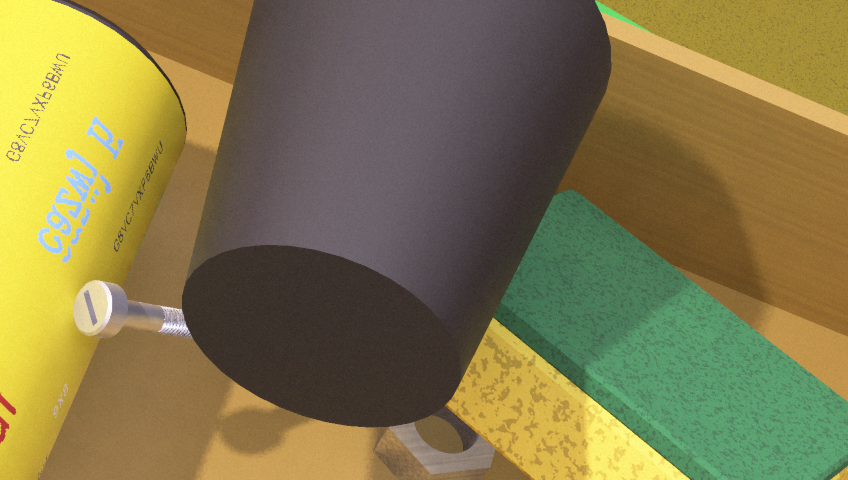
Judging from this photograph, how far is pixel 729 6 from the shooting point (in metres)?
1.656

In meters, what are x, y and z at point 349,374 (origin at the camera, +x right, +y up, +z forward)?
(-0.015, -0.026, 0.378)

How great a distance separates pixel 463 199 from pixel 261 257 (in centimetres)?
4.0

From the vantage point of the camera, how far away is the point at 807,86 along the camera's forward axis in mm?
1634

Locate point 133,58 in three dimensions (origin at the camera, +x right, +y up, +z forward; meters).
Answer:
(-0.063, 0.040, 0.422)

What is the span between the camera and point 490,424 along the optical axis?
433mm

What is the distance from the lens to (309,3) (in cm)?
38.6

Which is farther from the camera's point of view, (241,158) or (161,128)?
(161,128)

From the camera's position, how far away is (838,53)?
1665 mm

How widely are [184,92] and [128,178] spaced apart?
86mm

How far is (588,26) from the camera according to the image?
402 mm

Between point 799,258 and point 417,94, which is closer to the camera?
point 417,94

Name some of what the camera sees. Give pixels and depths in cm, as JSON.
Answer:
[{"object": "bolt", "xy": [114, 313], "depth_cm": 39.0}]

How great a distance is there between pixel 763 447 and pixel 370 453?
0.095 m

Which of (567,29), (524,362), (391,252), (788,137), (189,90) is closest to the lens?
(391,252)

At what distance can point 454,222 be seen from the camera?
36.3 cm

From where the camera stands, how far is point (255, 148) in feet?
1.215

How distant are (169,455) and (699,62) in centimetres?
15.4
